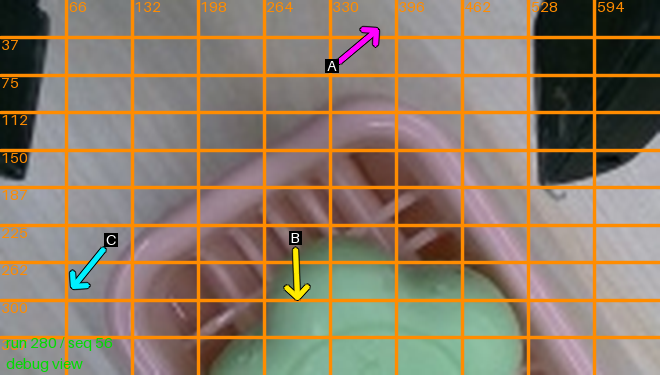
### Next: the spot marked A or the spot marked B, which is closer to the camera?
The spot marked B.

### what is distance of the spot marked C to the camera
About 200 millimeters.

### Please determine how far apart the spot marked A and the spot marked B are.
About 75 millimeters.

